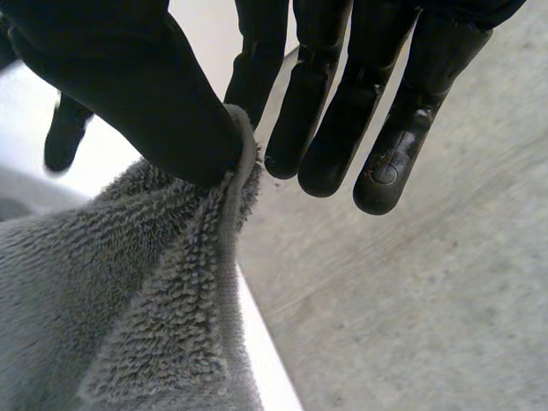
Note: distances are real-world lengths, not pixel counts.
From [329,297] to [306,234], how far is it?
0.149 metres

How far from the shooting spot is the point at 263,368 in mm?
687

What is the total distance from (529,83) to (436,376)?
57.9cm

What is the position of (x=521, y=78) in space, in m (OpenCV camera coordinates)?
(0.483, -0.249, 0.678)

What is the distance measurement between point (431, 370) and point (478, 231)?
10.48 inches

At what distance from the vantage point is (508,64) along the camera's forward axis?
2.283 ft

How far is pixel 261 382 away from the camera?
66.2 centimetres

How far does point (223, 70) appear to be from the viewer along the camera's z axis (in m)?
0.898

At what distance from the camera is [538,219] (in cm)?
60.6

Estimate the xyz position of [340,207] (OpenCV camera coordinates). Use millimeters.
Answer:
(147, 5, 777)

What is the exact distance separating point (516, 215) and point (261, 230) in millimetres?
520

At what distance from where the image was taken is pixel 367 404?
65.0cm

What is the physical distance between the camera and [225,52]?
0.857 meters

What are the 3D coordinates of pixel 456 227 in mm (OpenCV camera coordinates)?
(347, 43, 661)

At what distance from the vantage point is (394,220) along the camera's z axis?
0.716 metres

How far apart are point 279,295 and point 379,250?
0.244 metres

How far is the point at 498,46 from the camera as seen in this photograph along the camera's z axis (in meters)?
0.715

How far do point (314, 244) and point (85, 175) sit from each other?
48.1cm
